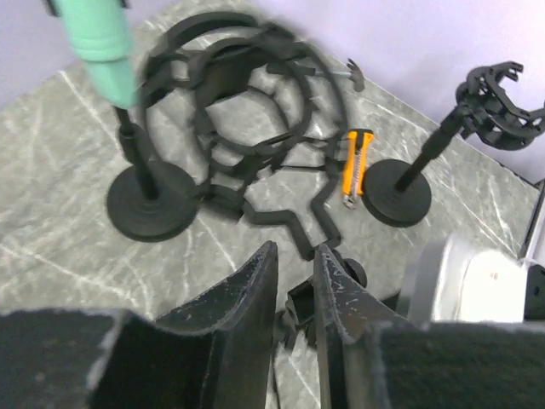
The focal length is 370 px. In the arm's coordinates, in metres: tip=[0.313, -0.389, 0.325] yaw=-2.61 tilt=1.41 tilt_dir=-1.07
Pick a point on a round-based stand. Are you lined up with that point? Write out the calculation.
Round-based stand: at (152, 204)
Spot straight below the gripper: (247, 354)
Offset right in the picture ≈ -0.132 m
Offset up in the picture ≈ 0.161 m
Picture right, in the arm's axes = (cos(yaw), sin(yaw)) = (cos(-2.61), sin(-2.61)) = (-0.862, -0.507)
Picture up, in the arm's axes = (-sin(yaw), cos(yaw)) = (0.507, -0.862)
Move = offset right · picture right + offset up · picture up = -0.132 · (-0.862, -0.507) + 0.161 · (0.507, -0.862) = (0.195, -0.072) m
Goal = tip + move = (0.313, -0.389) + (0.195, -0.072) = (0.508, -0.461) m
Length of the move = √(0.195² + (-0.072)²) = 0.208 m
Lined up (within 0.02 m)? 0.208 ≥ 0.02, so no
